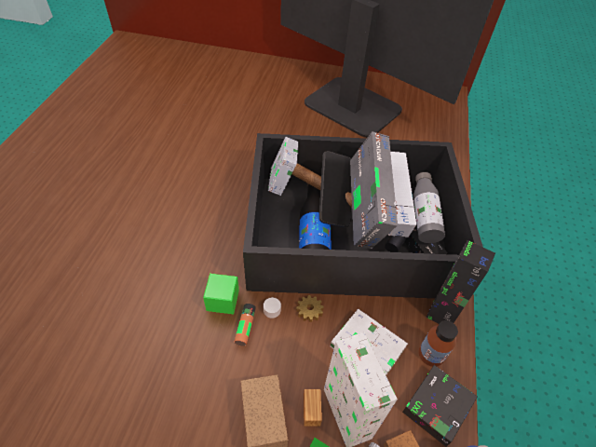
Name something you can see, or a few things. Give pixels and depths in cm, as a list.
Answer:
- box (372,192): 76.9 cm
- battery (245,325): 75.1 cm
- block (312,408): 66.3 cm

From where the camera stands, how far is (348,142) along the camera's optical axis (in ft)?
2.992

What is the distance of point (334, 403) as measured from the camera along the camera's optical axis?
0.661 meters

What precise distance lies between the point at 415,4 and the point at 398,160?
32.6 centimetres

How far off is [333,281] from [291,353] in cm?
14.1

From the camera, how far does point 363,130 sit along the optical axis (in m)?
1.109

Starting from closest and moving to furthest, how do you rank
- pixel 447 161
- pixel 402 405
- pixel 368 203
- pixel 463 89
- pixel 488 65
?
pixel 402 405 < pixel 368 203 < pixel 447 161 < pixel 463 89 < pixel 488 65

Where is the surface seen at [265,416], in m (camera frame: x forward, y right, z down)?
(0.633, -0.045, 0.273)

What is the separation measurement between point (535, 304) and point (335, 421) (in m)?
1.170

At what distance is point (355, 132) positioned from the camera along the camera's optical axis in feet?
3.658

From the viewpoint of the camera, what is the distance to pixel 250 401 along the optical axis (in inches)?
25.39

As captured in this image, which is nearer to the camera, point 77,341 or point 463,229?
point 77,341

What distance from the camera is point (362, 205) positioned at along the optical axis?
2.621ft

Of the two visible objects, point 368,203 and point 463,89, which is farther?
point 463,89

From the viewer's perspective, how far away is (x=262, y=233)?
90.0cm

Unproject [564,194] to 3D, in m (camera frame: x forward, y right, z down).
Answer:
(1.915, 1.139, -0.125)

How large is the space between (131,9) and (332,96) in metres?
0.664

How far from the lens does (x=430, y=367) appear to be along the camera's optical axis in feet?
2.428
